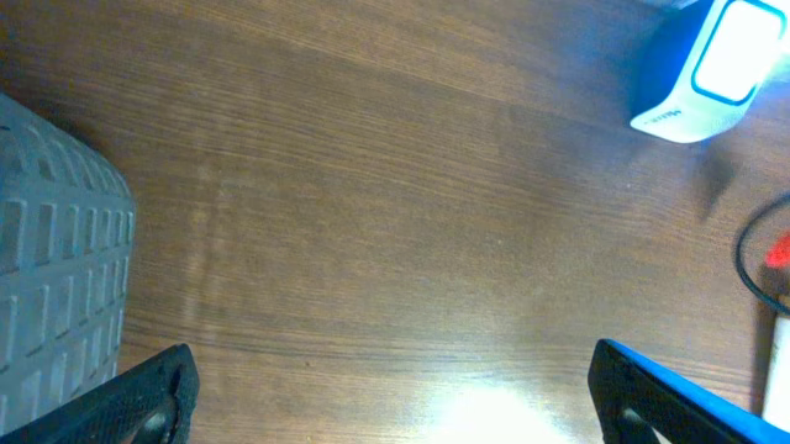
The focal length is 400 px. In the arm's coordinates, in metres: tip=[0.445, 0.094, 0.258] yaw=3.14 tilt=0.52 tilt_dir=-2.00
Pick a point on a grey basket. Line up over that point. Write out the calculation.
Grey basket: at (67, 204)
Spot straight below the gripper: (325, 265)
Error right in the picture ≈ -0.130 m
Error up in the picture ≈ 0.043 m
Picture right, in the arm's axes = (cos(yaw), sin(yaw)) = (cos(3.14), sin(3.14)) = (-1.000, 0.002)
Picture up, in the arm's axes = (-sin(yaw), cos(yaw)) = (-0.002, -1.000)
Move = error right * picture right + error up * picture up = -0.130 * (-1.000, 0.002) + 0.043 * (-0.002, -1.000) = (0.130, -0.043) m
Target = tip + move = (0.445, 0.094) + (0.130, -0.043) = (0.575, 0.051) m
Length of the move = sqrt(0.130^2 + (-0.043)^2) = 0.137 m
Lined up already (within 0.02 m)? 0.137 >= 0.02, so no
